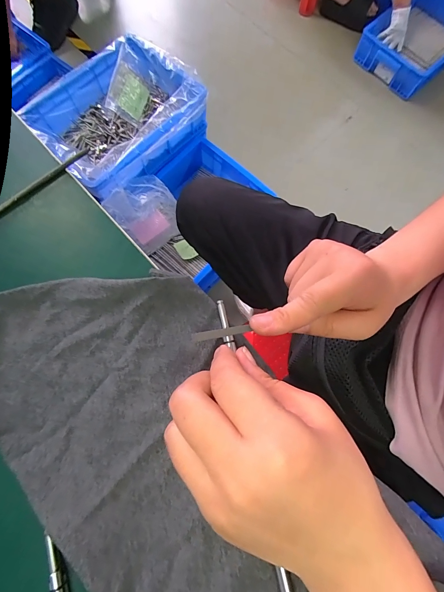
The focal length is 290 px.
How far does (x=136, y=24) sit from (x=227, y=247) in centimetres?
124.6

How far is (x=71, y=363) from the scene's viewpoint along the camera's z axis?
17.8cm

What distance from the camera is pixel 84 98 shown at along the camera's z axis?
0.761 meters

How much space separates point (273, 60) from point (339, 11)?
37.4cm

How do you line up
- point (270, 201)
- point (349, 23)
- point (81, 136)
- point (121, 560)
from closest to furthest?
point (121, 560) < point (270, 201) < point (81, 136) < point (349, 23)

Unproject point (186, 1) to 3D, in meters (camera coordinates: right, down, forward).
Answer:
(-0.140, -1.143, 1.122)

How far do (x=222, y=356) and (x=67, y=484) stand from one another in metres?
0.111

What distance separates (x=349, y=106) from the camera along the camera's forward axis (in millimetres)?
1104

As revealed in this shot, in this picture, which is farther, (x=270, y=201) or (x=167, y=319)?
(x=270, y=201)

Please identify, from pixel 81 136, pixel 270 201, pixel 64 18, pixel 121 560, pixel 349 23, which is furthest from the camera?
pixel 349 23

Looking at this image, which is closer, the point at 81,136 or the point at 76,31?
the point at 81,136

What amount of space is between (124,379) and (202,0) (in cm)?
150.4

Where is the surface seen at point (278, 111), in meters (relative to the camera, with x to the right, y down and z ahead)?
(0.207, -0.683, 1.069)

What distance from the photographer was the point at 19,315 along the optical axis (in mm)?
182

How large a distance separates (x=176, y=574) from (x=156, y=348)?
119mm

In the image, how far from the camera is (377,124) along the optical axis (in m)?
1.120

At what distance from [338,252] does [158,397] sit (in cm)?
15.0

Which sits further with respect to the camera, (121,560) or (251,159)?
(251,159)

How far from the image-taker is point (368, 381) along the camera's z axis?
0.278 metres

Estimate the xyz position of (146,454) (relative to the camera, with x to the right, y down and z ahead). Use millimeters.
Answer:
(-43, 90, 165)

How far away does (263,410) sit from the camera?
12.1cm

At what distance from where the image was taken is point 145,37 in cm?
117.0

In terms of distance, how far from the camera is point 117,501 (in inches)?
6.22
